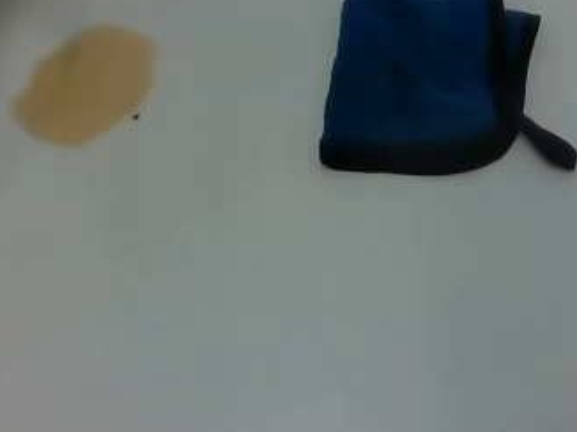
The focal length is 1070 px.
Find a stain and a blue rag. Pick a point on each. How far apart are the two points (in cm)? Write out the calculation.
Stain: at (89, 84), depth ≈ 62.2 cm
Blue rag: at (432, 61), depth ≈ 59.6 cm
Difference in the image plane ≈ 19.5 cm
Depth difference = 62.2 − 59.6 = 2.6 cm
Straight-line distance = √(difference in the image plane² + depth difference²) = √(19.5² + 2.6²) = 19.7 cm
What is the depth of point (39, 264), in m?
0.557
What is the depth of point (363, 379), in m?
0.510
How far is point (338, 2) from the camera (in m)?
0.644
